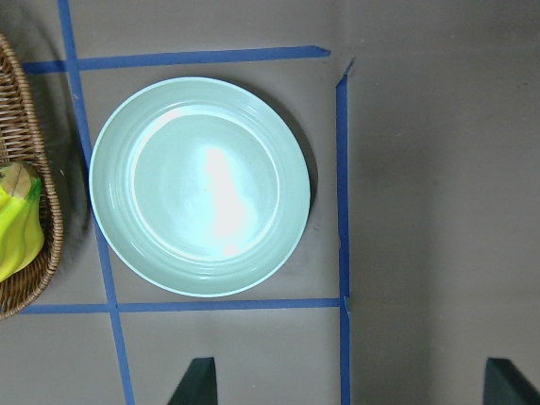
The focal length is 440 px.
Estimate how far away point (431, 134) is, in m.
0.396
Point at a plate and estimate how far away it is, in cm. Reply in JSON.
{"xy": [200, 193], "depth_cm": 41.2}
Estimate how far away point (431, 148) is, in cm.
40.0
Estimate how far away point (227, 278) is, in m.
0.423
